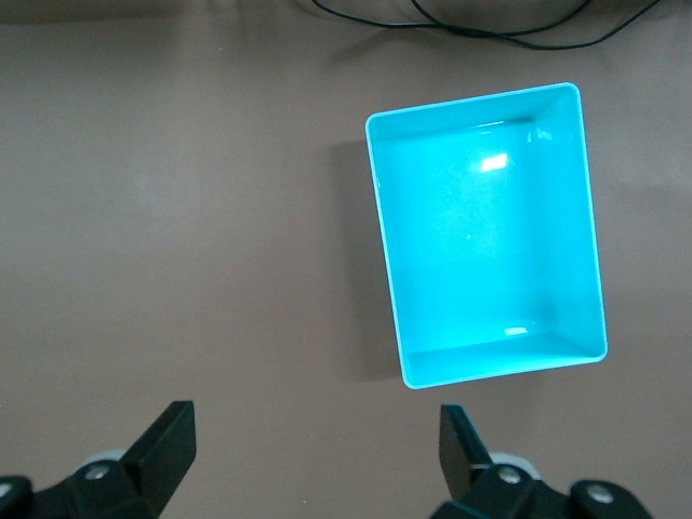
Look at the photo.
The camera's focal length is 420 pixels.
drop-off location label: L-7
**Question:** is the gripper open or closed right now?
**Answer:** it's open, with a wide gap between the fingers.

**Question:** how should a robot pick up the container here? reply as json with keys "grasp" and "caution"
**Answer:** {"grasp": "pinch one of the side walls at the rim, with one finger inside and one outside", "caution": "grip gently and keep it level, since the smooth surface could slip"}

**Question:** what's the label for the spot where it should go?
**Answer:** it's L-7

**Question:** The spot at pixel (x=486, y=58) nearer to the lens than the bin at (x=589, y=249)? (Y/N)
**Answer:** N

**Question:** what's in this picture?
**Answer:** an empty bright blue rectangular bin sits on a plain greyish-brown surface, with black cables at the top and two black gripper fingers at the bottom.

